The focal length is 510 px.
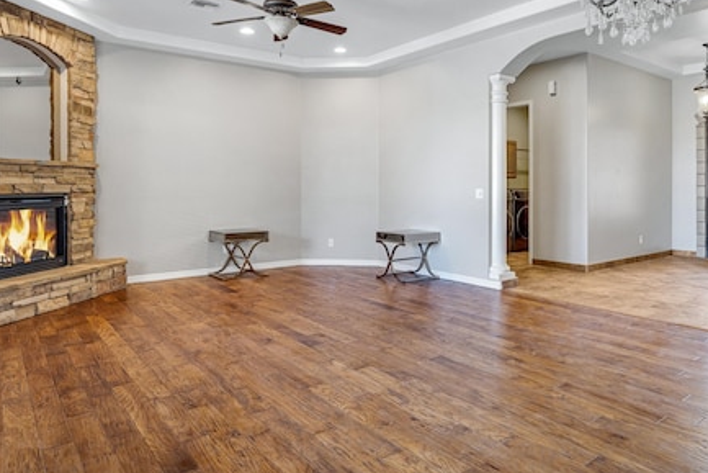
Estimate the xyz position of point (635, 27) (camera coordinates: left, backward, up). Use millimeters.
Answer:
(-1780, -2945, 1324)

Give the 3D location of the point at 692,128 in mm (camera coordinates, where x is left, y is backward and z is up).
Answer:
(-5449, -7510, 1728)

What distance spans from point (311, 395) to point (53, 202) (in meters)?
3.99

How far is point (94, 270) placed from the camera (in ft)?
18.5

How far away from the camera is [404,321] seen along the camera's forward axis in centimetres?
443

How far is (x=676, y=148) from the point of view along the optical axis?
7.76 meters

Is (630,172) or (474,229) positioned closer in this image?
(474,229)

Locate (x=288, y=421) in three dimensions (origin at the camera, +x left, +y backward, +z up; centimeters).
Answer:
(31, -266, -90)

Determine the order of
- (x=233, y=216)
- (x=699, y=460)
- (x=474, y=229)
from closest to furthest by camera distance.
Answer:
1. (x=699, y=460)
2. (x=474, y=229)
3. (x=233, y=216)

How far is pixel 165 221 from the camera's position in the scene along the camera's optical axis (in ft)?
21.6

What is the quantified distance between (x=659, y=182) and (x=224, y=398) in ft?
24.6

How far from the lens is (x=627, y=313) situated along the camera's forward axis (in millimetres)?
4458

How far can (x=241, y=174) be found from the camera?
709 cm

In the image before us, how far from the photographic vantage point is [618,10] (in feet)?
9.45

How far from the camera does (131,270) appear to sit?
21.0 feet

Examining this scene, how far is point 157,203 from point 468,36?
4.21 m

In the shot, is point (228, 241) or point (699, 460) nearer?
point (699, 460)

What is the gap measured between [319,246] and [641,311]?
4.46m

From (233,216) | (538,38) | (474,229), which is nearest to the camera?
(538,38)

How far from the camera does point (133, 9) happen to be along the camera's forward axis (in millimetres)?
5225

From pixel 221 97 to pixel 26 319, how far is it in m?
3.41

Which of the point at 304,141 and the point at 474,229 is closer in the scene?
the point at 474,229

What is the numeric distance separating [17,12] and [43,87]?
3.52 meters
